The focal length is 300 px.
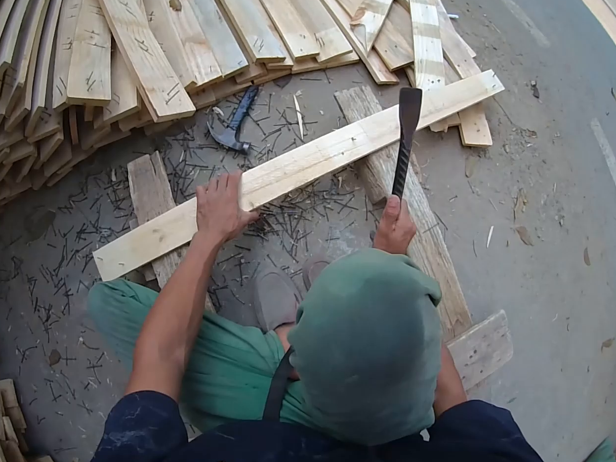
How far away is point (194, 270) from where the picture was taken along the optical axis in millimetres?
456

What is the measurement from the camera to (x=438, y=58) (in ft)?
2.396

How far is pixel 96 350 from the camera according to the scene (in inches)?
24.72

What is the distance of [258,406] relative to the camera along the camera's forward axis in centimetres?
39.5

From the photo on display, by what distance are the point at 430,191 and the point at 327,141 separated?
0.333 m

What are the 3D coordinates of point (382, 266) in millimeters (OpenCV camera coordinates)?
(53, 25, 210)

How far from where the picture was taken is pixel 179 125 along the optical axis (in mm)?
711

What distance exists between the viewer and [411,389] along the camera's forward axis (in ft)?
0.653

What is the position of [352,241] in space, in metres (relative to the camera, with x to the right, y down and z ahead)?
(0.106, 0.024, 0.715)

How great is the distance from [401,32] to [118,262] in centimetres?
100.9

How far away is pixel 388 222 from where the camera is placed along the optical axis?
475 millimetres

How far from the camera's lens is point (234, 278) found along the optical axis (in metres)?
0.680

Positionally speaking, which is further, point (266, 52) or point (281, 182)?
point (266, 52)

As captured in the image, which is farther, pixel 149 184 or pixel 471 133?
pixel 471 133

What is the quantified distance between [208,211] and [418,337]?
1.511 ft

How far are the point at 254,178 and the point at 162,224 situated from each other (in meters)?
0.211

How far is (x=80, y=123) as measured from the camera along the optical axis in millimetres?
541

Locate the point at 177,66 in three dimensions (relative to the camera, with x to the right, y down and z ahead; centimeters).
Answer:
(-31.3, -40.2, 61.6)

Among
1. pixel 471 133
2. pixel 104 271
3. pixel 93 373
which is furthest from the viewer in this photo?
pixel 471 133

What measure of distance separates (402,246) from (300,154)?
11.19 inches

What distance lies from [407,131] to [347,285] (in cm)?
29.3

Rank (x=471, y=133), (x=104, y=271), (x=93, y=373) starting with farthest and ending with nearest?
(x=471, y=133) > (x=93, y=373) > (x=104, y=271)
